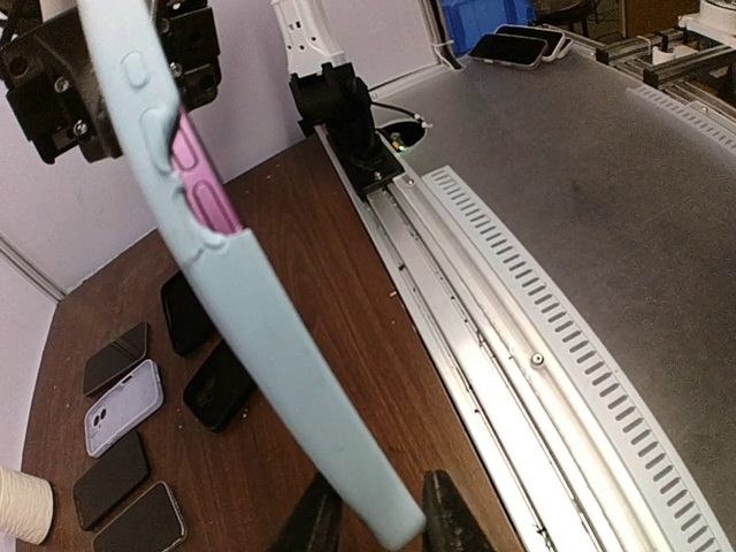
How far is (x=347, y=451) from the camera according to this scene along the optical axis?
0.067 m

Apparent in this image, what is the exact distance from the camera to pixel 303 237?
480 millimetres

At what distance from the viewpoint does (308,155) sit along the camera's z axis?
0.608 meters

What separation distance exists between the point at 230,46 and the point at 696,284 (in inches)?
27.97

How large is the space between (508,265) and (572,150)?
0.197m

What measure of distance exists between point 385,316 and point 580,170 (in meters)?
0.277

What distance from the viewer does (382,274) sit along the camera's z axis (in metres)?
0.397

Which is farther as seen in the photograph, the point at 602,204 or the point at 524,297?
the point at 602,204

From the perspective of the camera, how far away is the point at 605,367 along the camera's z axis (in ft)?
0.859

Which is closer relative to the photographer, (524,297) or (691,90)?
(524,297)

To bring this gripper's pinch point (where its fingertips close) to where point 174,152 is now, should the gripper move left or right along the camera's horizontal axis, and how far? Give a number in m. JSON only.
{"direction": "left", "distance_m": 0.032}

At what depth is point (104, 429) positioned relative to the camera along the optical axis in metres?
0.394

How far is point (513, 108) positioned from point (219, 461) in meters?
0.581

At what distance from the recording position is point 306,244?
0.470m

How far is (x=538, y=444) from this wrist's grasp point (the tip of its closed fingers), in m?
0.203

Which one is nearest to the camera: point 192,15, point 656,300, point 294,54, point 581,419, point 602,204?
point 192,15

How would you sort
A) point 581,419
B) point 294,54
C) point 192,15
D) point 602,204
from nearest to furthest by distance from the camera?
point 192,15 → point 581,419 → point 602,204 → point 294,54

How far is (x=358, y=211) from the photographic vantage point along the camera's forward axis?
0.474 meters

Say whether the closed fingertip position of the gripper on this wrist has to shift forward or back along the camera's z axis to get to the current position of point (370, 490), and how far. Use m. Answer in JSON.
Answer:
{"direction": "back", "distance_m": 0.023}

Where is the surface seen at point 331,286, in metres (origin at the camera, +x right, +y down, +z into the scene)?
(-0.050, -0.002, 0.411)

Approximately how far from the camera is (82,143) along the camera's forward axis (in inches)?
4.98

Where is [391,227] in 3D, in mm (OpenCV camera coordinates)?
(15, -69, 436)

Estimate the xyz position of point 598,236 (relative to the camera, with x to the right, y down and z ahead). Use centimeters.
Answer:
(21.3, -5.0, 33.2)

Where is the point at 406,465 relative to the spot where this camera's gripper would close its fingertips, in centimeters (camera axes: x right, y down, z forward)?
(2.0, 8.2, 18.1)

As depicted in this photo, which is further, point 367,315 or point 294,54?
point 294,54

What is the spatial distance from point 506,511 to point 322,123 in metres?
0.462

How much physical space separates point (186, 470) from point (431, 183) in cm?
42.4
